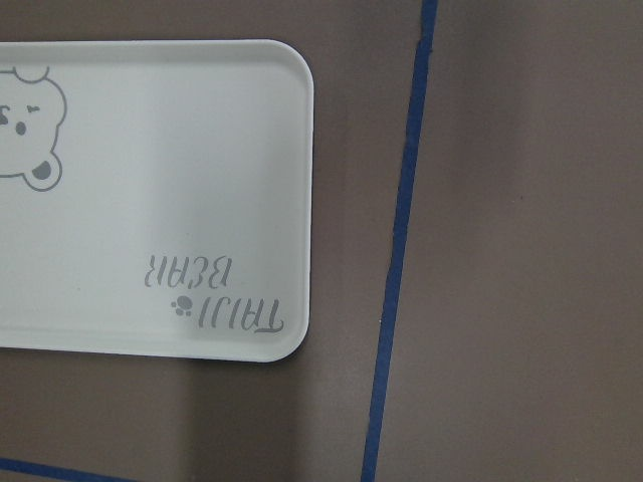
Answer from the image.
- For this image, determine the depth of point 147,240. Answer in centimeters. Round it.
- The z-distance from the camera to point 147,240 is 35 centimeters.
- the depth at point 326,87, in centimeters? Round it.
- Seen from the camera, point 326,87 lies at a depth of 33 centimeters.
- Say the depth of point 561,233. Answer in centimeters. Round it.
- From the viewpoint of this photo, point 561,233 is 32 centimeters away.
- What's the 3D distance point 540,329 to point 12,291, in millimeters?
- distance from point 540,329 to point 12,291 is roughly 395 millimeters
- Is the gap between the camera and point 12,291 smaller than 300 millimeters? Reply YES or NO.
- NO
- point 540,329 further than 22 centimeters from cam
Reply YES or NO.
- YES
